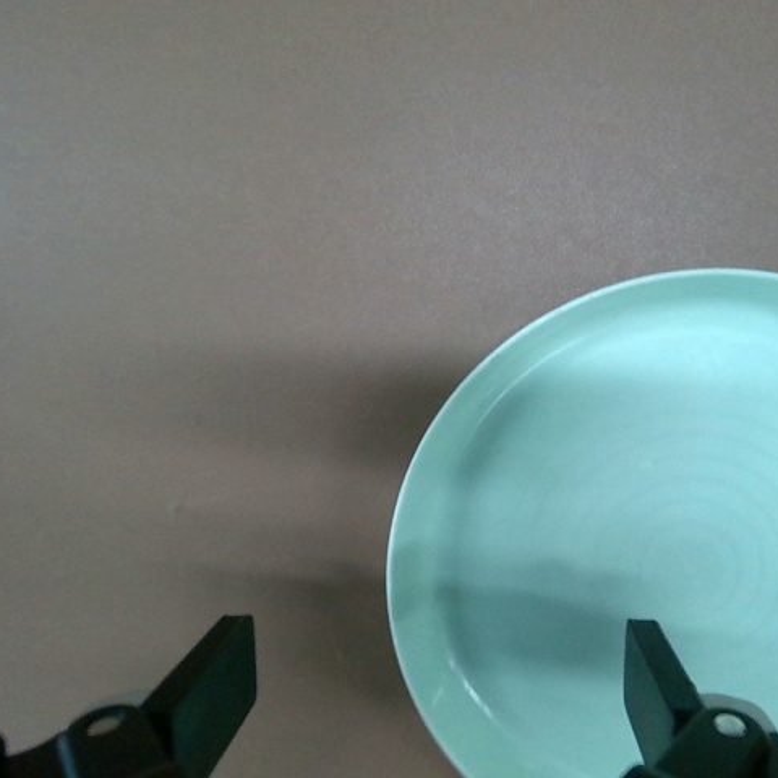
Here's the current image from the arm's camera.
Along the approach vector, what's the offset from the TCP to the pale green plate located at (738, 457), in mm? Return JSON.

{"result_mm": 29}

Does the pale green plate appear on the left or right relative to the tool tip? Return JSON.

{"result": "right"}

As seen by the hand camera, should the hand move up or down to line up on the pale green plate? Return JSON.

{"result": "up"}

